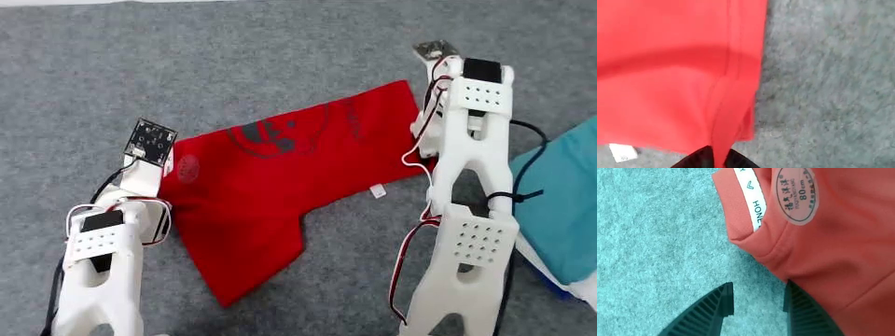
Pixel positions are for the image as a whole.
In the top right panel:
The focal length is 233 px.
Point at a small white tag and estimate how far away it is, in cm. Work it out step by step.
Location: (622, 153)
Edges: (612, 154), (634, 148)
Size in pixels = sqrt((634 - 612)^2 + (154 - 148)^2) = 23 px
True size ≈ 1.5 cm
Distance from the camera = focal length * true size / size in pixels = 233 * 1.5 / 23 = 15.2 cm
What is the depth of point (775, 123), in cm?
13.8
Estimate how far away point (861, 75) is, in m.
0.13
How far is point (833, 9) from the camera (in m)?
0.11
